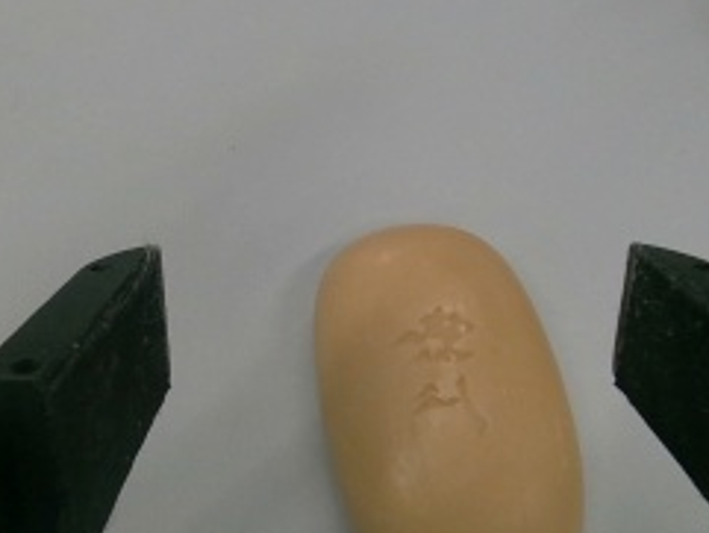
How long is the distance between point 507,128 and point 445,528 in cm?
13.4

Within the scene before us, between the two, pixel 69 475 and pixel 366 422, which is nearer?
pixel 69 475

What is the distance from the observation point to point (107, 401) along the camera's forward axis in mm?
76

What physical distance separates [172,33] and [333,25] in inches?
2.41

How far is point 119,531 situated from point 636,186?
0.18 metres

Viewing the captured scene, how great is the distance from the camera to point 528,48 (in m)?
0.24

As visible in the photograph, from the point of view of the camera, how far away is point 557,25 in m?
0.24

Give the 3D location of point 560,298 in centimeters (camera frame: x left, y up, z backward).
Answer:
(-5.9, -0.9, -18.6)

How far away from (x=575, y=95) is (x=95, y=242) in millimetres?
168

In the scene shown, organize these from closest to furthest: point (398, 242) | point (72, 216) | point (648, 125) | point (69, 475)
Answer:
point (69, 475)
point (398, 242)
point (72, 216)
point (648, 125)

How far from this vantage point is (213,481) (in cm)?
15.9

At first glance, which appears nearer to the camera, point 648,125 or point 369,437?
point 369,437

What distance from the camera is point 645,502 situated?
16.0cm

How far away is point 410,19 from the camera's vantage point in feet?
0.80

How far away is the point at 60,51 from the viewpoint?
23.0cm

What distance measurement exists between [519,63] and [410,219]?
80 millimetres

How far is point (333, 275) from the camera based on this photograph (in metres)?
0.17

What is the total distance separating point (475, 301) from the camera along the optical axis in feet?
0.51

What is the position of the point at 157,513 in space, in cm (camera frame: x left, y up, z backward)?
(4.8, -6.0, -15.4)

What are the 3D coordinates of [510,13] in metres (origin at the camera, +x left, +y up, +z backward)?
(-0.060, 0.098, -0.245)

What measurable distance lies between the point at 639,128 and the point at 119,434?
20.0 centimetres

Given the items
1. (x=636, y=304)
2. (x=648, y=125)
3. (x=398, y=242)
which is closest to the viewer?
(x=636, y=304)
